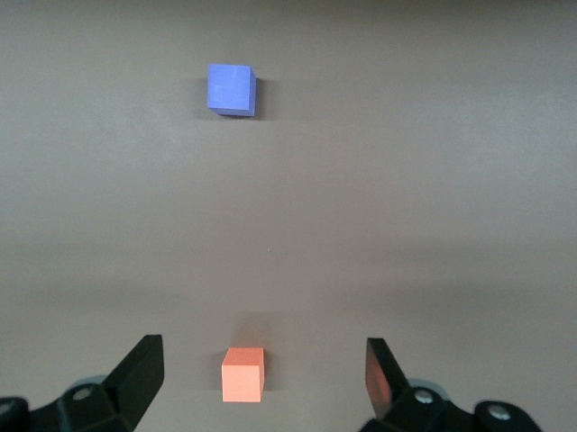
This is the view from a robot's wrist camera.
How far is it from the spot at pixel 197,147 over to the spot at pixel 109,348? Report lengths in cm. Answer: 38.7 cm.
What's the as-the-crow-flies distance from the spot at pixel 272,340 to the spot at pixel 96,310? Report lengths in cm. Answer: 30.9 cm.
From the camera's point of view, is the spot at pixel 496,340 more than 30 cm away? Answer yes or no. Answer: Yes.
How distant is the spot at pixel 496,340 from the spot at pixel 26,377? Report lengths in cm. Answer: 82.5 cm.
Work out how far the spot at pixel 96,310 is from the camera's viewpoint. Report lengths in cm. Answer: 60.0 cm.
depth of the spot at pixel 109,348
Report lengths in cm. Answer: 60.8 cm.
